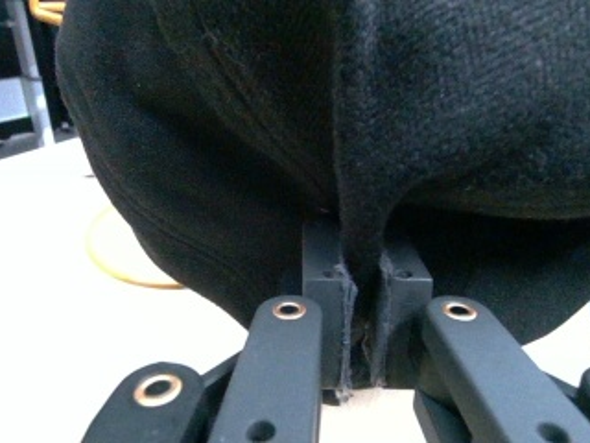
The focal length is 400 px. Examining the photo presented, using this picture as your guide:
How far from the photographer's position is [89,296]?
0.298 meters

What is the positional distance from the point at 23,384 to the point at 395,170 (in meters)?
0.254

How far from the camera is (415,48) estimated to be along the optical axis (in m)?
0.079

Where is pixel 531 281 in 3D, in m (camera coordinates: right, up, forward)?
(0.082, -0.021, 0.135)

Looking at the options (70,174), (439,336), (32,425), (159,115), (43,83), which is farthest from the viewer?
(43,83)

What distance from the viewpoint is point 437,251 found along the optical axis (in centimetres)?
12.0

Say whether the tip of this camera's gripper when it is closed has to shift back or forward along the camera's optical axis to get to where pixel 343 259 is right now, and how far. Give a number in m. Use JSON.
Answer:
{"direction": "back", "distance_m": 0.030}

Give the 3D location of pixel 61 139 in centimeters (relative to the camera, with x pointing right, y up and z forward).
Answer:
(-119.3, 42.1, 210.0)

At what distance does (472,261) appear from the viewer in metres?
0.126

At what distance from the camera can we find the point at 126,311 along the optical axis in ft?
0.954

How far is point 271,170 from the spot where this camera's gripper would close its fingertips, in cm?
3.2

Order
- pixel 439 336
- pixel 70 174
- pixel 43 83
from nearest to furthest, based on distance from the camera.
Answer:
pixel 439 336, pixel 70 174, pixel 43 83

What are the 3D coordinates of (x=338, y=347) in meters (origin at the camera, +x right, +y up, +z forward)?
(0.009, -0.025, 0.080)

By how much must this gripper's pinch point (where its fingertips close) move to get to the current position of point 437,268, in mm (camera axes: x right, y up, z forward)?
(28, -7, 6)

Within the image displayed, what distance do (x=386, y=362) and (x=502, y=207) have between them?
5.0cm

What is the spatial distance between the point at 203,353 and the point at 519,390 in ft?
0.792

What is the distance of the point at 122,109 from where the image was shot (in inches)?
4.61

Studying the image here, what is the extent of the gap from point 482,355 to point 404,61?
0.057 m

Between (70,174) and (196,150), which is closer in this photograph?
(196,150)

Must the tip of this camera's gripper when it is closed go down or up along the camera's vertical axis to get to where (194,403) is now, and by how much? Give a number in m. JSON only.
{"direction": "down", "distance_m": 0.017}

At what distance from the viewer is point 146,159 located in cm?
12.1

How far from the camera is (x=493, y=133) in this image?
8.4cm

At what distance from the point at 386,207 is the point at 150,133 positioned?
0.077 m

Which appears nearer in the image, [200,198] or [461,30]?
[461,30]

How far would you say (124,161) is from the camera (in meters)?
0.122

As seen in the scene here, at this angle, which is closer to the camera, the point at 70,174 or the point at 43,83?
the point at 70,174

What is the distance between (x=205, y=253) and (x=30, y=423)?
168mm
